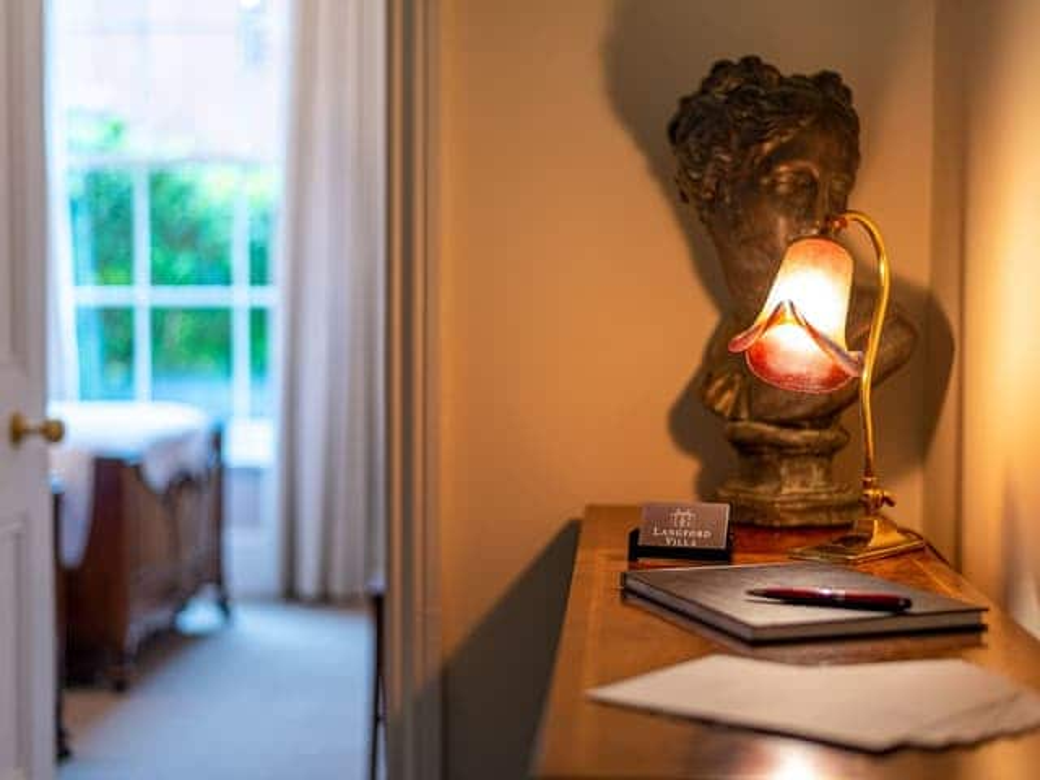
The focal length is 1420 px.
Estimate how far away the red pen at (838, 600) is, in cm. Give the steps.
Edge pixels: (747, 593), (911, 604)
Actual size across the view: about 15.1 cm
Apparent size = sqrt((911 - 747)^2 + (604 - 593)^2) = 164 px
Distance from the camera = focal length * actual size / apparent size = 1420 * 15.1 / 164 = 130.7 cm
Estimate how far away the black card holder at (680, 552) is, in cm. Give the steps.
Edge pixels: (627, 544), (733, 547)
Actual size across the view: about 12.2 cm
Apparent size = sqrt((733 - 627)^2 + (547 - 544)^2) = 106 px
Distance from the camera = focal length * actual size / apparent size = 1420 * 12.2 / 106 = 163.4 cm
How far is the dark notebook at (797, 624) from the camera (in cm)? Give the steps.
Edge pixels: (623, 573), (984, 612)
Actual size across the view: about 33.4 cm
Apparent size = sqrt((984 - 623)^2 + (612 - 573)^2) = 363 px
Distance from the camera = focal length * actual size / apparent size = 1420 * 33.4 / 363 = 130.7 cm
